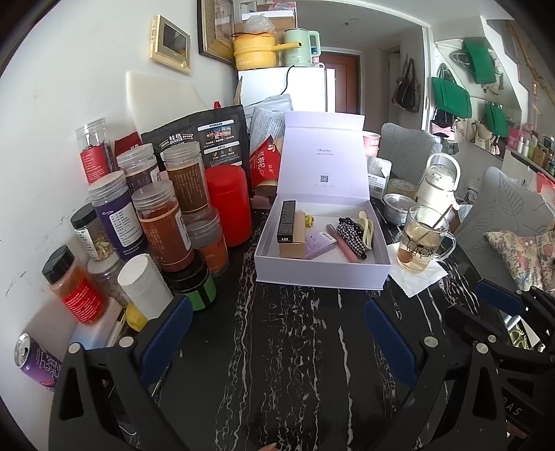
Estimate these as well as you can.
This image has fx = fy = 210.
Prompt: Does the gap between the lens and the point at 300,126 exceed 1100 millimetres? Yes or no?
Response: no

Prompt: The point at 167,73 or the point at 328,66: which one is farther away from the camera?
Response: the point at 328,66

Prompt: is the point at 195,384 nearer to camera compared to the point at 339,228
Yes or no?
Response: yes

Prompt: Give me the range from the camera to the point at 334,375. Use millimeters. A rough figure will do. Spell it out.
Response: two hundred twenty-three millimetres

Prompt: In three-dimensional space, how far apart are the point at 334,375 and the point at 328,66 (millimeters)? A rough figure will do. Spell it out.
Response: four thousand one hundred ninety-one millimetres

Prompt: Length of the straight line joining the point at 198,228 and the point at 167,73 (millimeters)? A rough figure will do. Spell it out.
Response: four hundred ninety-seven millimetres

